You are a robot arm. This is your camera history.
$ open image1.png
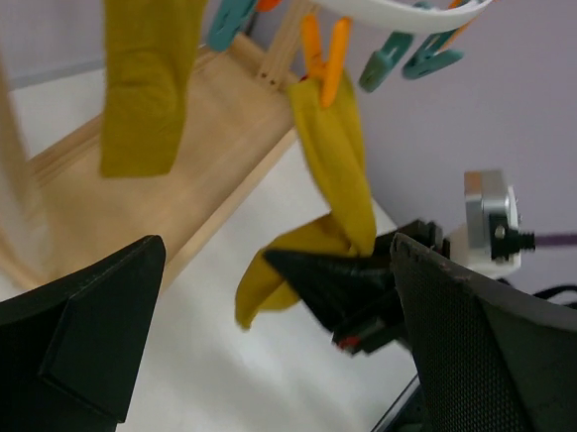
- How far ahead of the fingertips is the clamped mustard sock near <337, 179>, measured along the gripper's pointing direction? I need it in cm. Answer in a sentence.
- Along the tool axis, the clamped mustard sock near <337, 179> sits beyond the tool tip by 9.6 centimetres.
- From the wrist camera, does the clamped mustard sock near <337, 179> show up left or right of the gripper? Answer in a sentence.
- The side of the gripper that the clamped mustard sock near <337, 179> is on is the right.
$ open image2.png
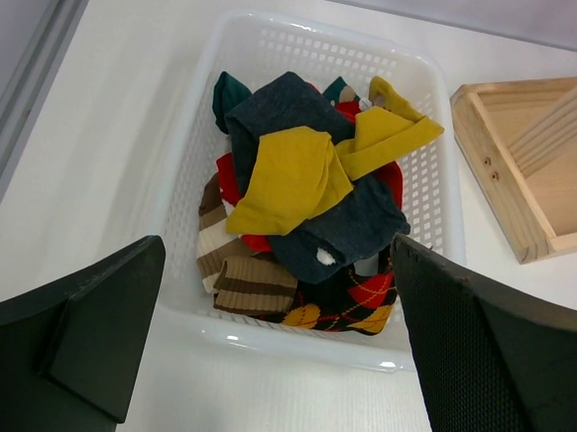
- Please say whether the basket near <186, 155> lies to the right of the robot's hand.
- no
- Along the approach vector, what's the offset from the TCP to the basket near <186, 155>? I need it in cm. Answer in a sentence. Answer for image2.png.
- In the gripper's forward direction, the gap from the tips to the basket near <186, 155> measures 16.6 centimetres.
